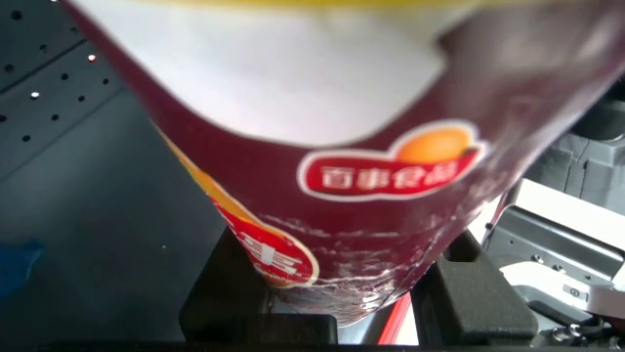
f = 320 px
What distance is point <23, 64> from the camera at? (in cm)
=> About 22.4 centimeters.
What distance is point <131, 215> from the camera at? (in cm)
=> About 25.3 centimeters.
What distance is point <85, 214> from the camera at? (in cm)
=> About 24.6 centimeters.
What distance is point <116, 319> from the camera at? (in cm)
=> About 21.9 centimeters.
What distance is point <575, 154> from the camera at? (in cm)
=> About 46.7 centimeters.
